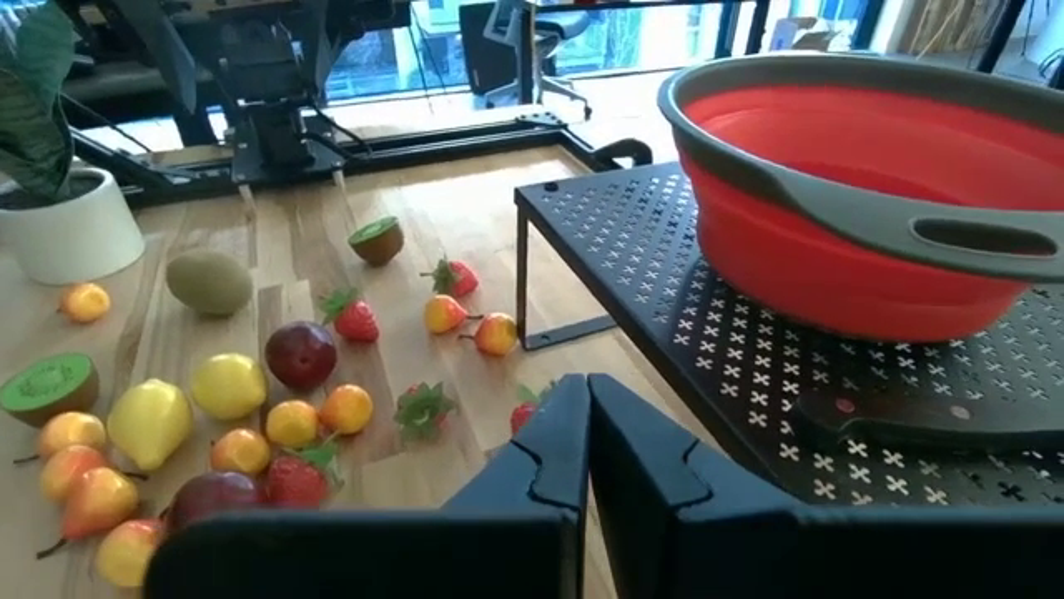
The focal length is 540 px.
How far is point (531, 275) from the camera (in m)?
0.510
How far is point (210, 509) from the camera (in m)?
0.270
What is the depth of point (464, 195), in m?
0.646
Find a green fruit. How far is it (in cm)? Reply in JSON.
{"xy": [208, 280], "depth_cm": 43.8}
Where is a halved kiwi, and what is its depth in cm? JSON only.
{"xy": [54, 388], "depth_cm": 34.4}
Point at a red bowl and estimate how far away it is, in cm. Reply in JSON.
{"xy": [915, 150], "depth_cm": 29.6}
